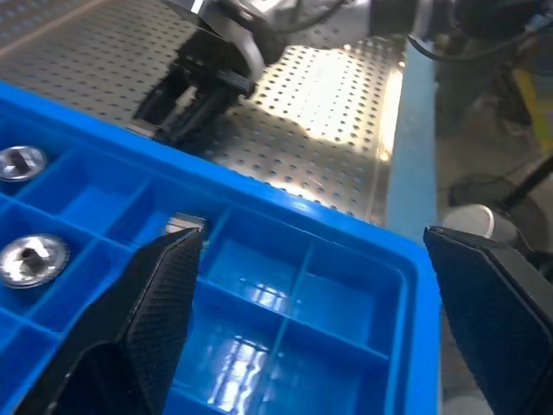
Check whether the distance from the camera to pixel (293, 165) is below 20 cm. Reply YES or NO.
NO

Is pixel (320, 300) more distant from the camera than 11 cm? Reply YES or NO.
YES

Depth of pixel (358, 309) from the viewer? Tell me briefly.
About 20.7 cm.

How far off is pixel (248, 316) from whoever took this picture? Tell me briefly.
The camera is 18.7 cm from pixel (248, 316).

